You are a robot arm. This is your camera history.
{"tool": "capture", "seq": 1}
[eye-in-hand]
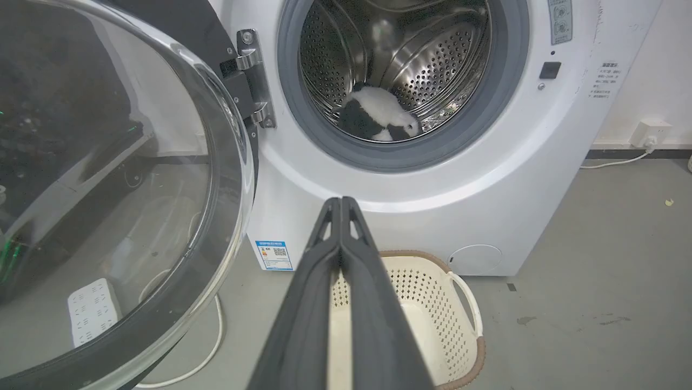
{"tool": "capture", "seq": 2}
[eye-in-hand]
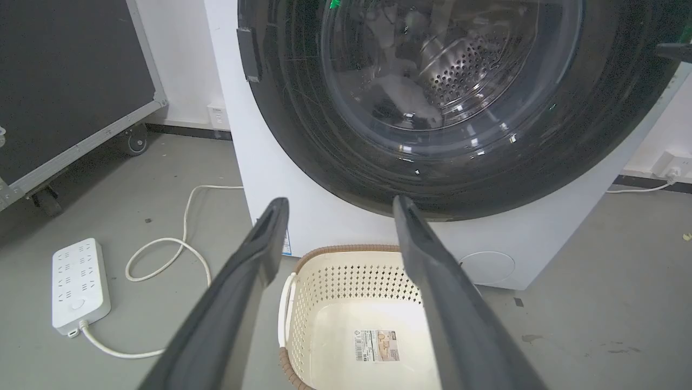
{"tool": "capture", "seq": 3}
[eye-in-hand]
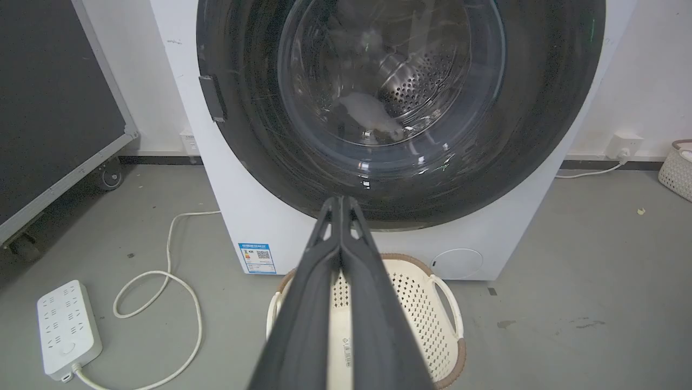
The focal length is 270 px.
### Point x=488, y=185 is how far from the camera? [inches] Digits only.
16.0

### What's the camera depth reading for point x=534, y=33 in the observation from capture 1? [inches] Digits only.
12.7

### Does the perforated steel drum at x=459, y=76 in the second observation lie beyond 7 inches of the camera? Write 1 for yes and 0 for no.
1

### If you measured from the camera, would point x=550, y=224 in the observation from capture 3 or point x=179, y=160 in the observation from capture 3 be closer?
point x=550, y=224 in the observation from capture 3

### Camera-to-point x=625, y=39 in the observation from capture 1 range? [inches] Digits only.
11.6

